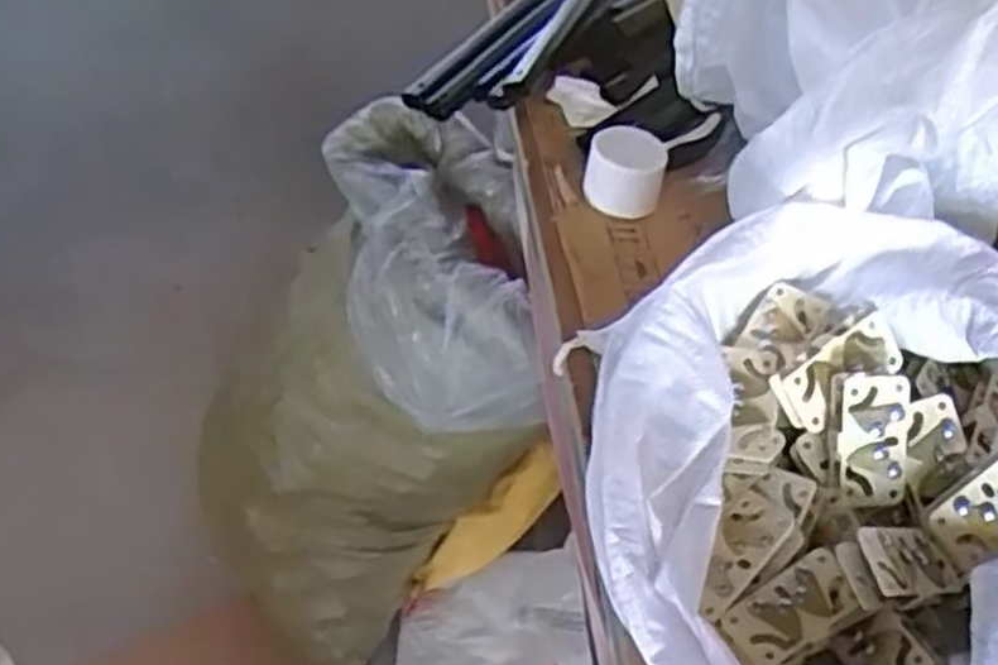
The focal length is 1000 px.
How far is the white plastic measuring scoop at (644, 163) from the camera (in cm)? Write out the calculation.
Edges: (594, 132), (713, 132)
Physical size ≈ 10.5 cm
Size in the image = 713 − 594 = 119 px
Depth = focal length × physical size ÷ size in the image = 1000 × 10.5 ÷ 119 = 88.2 cm
